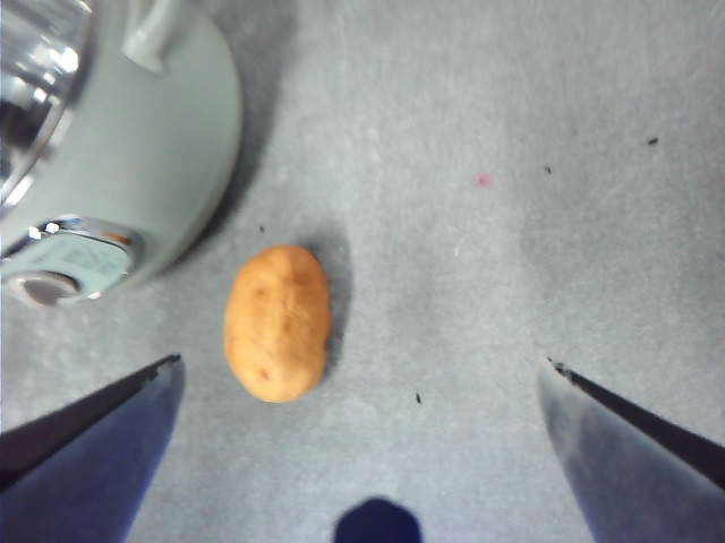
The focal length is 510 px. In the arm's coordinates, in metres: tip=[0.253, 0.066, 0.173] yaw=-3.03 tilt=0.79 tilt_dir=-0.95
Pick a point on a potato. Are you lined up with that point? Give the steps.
Potato: pixel (278, 321)
Where the gripper would land if lowered straight down: (502, 401)
Gap right in the image ≈ -0.112 m
Gap up in the image ≈ 0.043 m
Image right, in the arm's axes = (cos(yaw), sin(yaw)) = (cos(-3.03), sin(-3.03)) = (-0.994, -0.111)
Image up, in the arm's axes = (-sin(yaw), cos(yaw)) = (0.111, -0.994)
Move = gap right × image right + gap up × image up = -0.112 × (-0.994, -0.111) + 0.043 × (0.111, -0.994) = (0.116, -0.030) m
New position = tip + move = (0.253, 0.066) + (0.116, -0.030) = (0.369, 0.036) m
Distance to move = √(0.116² + (-0.030)²) = 0.120 m
Lined up (within 0.02 m)? 0.120 ≥ 0.02, so no
